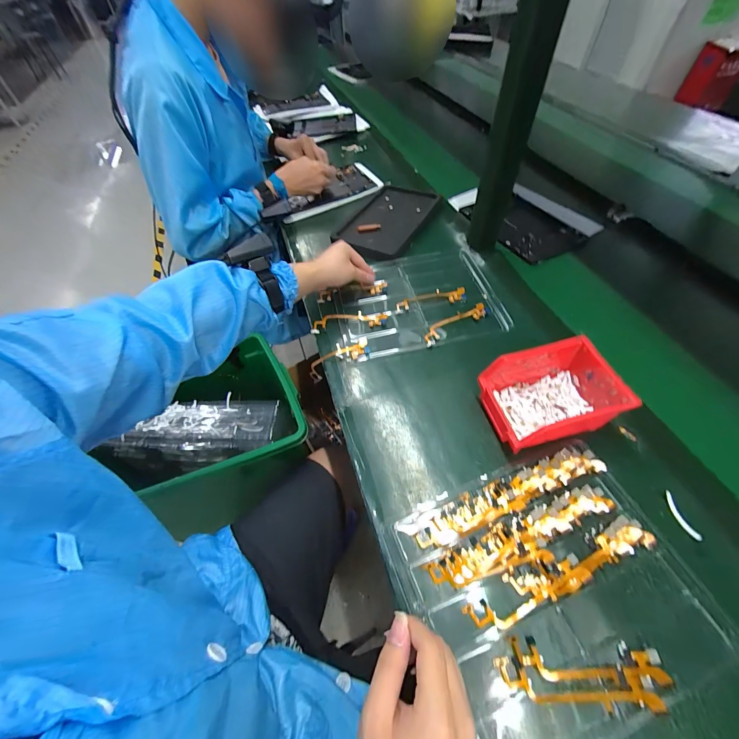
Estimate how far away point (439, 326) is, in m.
0.536
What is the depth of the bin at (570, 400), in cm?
41.3
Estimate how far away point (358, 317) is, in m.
0.548
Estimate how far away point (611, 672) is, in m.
0.285
